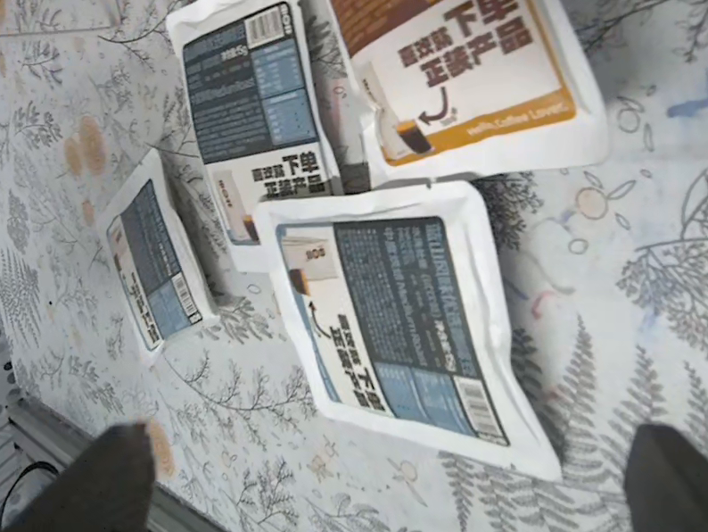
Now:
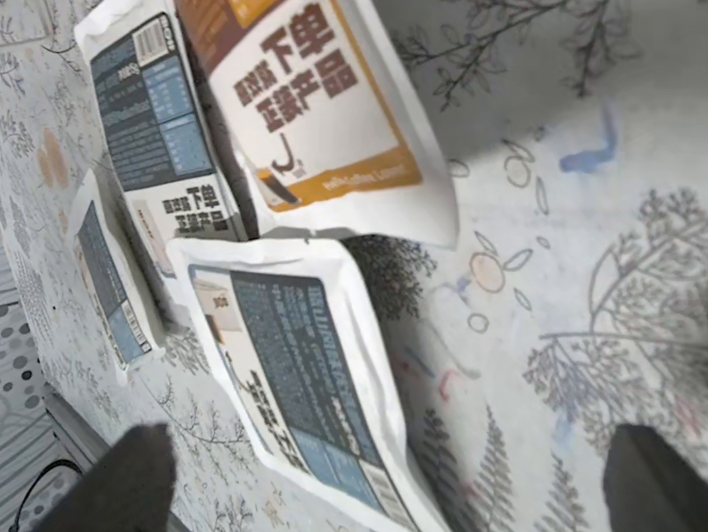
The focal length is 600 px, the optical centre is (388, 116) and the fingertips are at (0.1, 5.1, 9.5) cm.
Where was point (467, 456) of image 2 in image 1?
[553, 365]
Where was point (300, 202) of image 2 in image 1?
[431, 151]
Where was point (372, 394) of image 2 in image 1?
[479, 312]
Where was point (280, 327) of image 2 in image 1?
[387, 265]
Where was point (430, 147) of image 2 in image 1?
[588, 89]
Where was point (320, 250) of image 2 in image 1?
[443, 192]
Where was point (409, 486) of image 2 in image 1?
[504, 391]
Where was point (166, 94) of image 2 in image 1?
[275, 72]
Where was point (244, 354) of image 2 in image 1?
[334, 300]
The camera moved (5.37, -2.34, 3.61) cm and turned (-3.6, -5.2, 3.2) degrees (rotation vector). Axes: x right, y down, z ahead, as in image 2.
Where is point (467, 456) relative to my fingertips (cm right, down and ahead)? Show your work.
In image 1: (553, 365)
Lens distortion: small
Corrected for the turn = (553, 365) rotated by (3.6, 5.2, -3.2) degrees = (621, 318)
Parallax in x = 621 - 467 = 154 px
Pixels from centre = 621 - 388 = 233 px
Depth = (focal length * move right - pixels from centre * move ahead) / parallax = (600 * 5.37 - 233 * 3.61) / 154 = (3222 - 841.13) / 154 = 2380.87 / 154 = 15.5 cm
Right of the camera ~ 2.1 cm
Down from the camera ~ 8.2 cm
From the fingertips = (right, down, depth) - fingertips = (2.1, 8.2, 15.5) - (0.1, 5.1, 9.5) = (2.0, 3.1, 6.0) cm
Is that point where the fingertips would close? no
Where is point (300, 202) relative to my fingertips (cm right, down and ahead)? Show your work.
In image 1: (431, 151)
Lens distortion: small
Corrected for the turn = (431, 151) rotated by (3.6, 5.2, -3.2) degrees = (487, 109)
Parallax in x = 487 - 300 = 187 px
Pixels from centre = 487 - 388 = 99 px
Depth = (focal length * move right - pixels from centre * move ahead) / parallax = (600 * 5.37 - 99 * 3.61) / 187 = (3222 - 357.39) / 187 = 2864.61 / 187 = 15.3 cm
Right of the camera ~ -2.2 cm
Down from the camera ~ 2.0 cm
From the fingertips = (right, down, depth) - fingertips = (-2.2, 2.0, 15.3) - (0.1, 5.1, 9.5) = (-2.3, -3.1, 5.8) cm
Is that point where the fingertips would close? no
